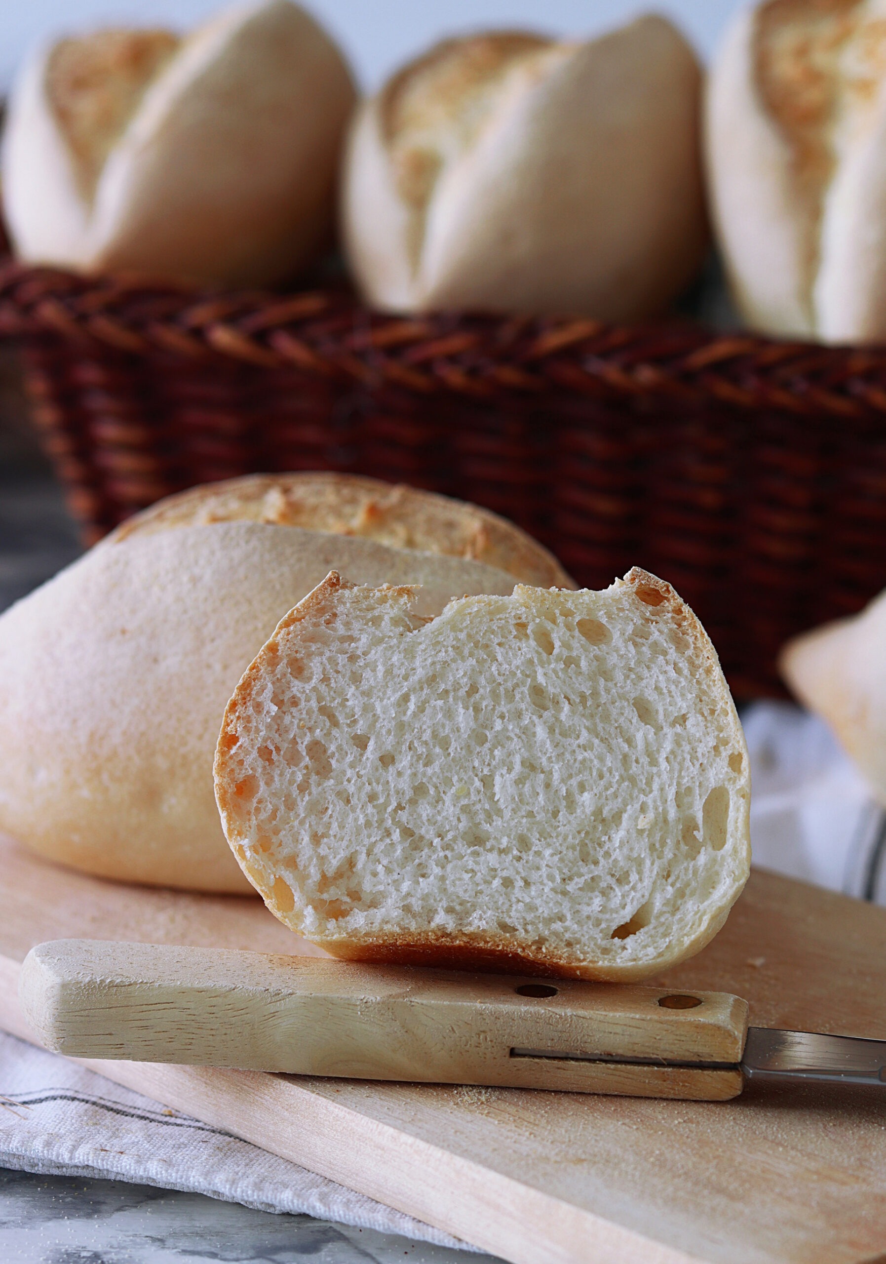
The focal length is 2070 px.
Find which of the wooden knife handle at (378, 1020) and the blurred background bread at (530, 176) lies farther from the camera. blurred background bread
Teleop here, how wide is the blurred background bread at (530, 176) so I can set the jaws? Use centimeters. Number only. 8.2
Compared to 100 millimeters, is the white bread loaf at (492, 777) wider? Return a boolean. False
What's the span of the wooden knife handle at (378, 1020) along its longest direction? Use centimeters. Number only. 10.4
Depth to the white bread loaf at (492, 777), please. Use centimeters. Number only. 30.2
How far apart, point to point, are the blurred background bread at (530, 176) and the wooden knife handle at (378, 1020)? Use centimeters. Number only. 22.2
